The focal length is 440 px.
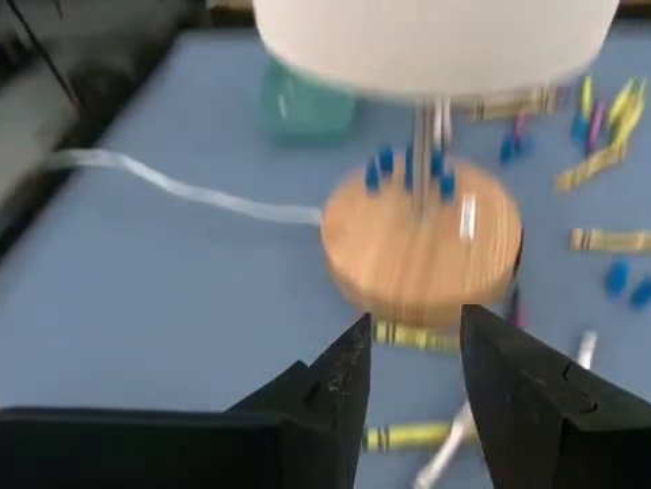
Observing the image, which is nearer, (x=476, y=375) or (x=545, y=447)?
(x=545, y=447)

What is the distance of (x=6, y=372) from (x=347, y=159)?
30.1 centimetres

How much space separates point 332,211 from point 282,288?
2.62 inches

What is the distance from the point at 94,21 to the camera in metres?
2.997

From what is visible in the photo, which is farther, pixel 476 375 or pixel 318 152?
pixel 318 152

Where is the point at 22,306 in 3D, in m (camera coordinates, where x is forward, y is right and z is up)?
(0.343, -0.223, -0.046)

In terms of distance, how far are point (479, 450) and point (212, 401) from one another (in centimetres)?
15.8

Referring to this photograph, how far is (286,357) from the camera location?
0.932ft

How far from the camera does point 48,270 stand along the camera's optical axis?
36.3 centimetres

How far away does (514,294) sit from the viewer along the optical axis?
0.288m

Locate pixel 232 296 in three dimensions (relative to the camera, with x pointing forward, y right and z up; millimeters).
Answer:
(322, -66, -38)

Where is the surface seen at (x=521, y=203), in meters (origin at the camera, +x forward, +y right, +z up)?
(0.346, 0.160, 0.034)

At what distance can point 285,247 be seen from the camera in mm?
347

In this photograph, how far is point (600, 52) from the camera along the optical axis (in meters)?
0.484

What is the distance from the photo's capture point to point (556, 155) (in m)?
0.377

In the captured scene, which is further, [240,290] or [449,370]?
[240,290]

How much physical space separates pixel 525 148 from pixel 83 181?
1.356 feet

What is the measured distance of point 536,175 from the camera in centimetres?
36.4

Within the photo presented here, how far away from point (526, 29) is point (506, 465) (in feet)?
0.437

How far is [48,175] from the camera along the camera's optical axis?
426 mm

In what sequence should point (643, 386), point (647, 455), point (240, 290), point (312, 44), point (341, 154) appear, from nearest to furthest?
1. point (647, 455)
2. point (312, 44)
3. point (643, 386)
4. point (240, 290)
5. point (341, 154)

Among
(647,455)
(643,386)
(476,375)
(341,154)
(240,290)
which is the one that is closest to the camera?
(647,455)
